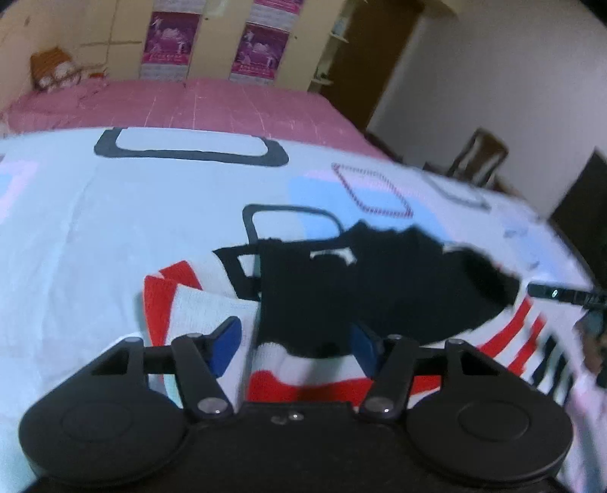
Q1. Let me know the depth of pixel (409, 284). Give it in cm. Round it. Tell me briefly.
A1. Measured from the camera, pixel (409, 284) is 26 centimetres away.

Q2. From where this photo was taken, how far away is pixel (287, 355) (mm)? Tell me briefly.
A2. Pixel (287, 355) has a depth from the camera of 157 millimetres.

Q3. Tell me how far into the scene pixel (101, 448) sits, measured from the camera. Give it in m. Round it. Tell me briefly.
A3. The distance from the camera to pixel (101, 448) is 0.04 metres.

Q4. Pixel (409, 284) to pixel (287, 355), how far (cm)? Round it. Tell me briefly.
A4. The real-world distance between pixel (409, 284) and pixel (287, 355) is approximately 16 centimetres.

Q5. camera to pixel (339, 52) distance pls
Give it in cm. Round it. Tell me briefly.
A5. The estimated depth of pixel (339, 52) from the camera is 239 centimetres.

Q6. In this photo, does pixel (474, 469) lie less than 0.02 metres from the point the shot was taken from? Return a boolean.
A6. false

